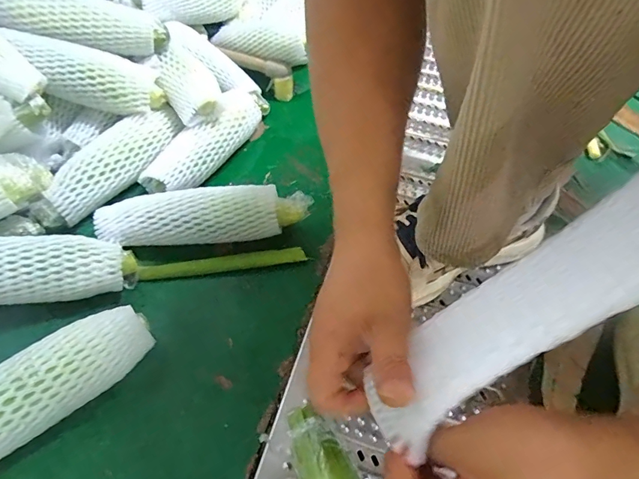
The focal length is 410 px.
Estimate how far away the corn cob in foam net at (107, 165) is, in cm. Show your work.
Edge pixels: (36, 219), (176, 114)
Real span ≈ 22.6 cm
Span in pixels = √((176 − 36)² + (219 − 114)²) = 175 px
Distance = focal length × real span ÷ span in pixels = 410 × 22.6 ÷ 175 = 52.9 cm
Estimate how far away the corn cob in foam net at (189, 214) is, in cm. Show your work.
Edge pixels: (92, 221), (308, 210)
Real span ≈ 26.5 cm
Span in pixels = √((308 − 92)² + (221 − 210)²) = 216 px
Distance = focal length × real span ÷ span in pixels = 410 × 26.5 ÷ 216 = 50.3 cm
